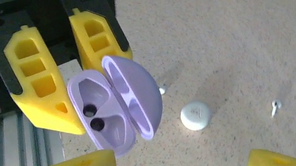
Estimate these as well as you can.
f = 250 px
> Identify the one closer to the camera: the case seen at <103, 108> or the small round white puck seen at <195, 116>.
The case.
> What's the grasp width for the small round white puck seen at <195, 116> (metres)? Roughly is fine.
0.05 metres.
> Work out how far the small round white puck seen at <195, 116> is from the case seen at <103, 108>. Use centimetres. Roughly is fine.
29 centimetres.
